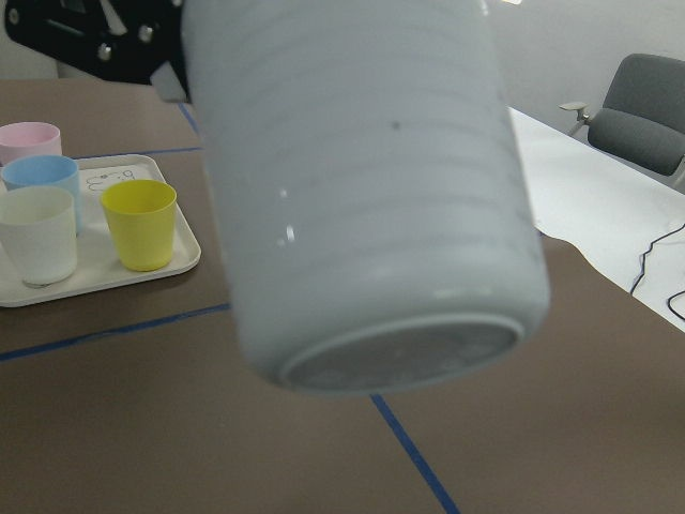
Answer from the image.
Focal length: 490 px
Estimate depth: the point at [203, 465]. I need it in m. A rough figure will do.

0.38

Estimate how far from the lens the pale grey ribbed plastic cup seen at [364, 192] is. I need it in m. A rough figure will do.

0.09

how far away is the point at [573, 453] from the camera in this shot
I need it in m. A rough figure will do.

0.43

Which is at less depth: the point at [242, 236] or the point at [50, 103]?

point at [242, 236]

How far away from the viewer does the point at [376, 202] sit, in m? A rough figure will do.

0.09

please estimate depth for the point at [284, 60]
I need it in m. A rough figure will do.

0.10

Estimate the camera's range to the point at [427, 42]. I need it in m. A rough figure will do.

0.10

